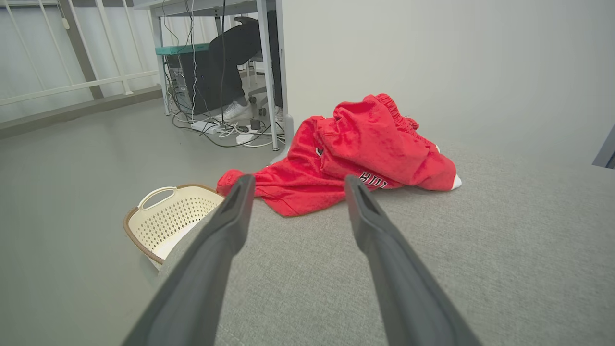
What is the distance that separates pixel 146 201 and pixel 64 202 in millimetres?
799

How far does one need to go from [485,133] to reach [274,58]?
94.8 cm

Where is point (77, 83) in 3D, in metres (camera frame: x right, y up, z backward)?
(-2.146, 0.786, -2.117)

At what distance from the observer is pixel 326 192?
29.1 cm

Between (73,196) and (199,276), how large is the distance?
155.9 cm

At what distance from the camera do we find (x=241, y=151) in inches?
54.56

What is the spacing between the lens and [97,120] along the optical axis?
2.16m

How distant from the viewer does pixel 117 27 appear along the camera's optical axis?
215.6 cm

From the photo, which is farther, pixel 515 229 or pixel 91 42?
pixel 91 42

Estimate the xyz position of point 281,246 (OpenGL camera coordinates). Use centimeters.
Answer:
(-2.7, -8.8, -26.0)

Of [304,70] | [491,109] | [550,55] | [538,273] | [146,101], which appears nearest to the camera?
[538,273]

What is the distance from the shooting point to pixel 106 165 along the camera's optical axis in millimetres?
1379

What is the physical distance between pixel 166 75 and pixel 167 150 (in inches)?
29.87

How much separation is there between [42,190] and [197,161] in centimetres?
83.8

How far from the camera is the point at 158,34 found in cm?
163.3

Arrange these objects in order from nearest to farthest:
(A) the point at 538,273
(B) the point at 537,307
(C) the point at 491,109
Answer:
(B) the point at 537,307
(A) the point at 538,273
(C) the point at 491,109

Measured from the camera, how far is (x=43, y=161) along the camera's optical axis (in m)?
1.51

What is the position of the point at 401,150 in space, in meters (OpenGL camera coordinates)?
(0.110, 0.019, -0.272)

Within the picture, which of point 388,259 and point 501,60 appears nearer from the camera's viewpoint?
point 388,259

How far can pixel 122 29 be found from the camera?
7.182ft

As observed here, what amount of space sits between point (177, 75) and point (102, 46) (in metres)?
1.07

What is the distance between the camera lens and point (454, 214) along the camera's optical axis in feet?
0.89
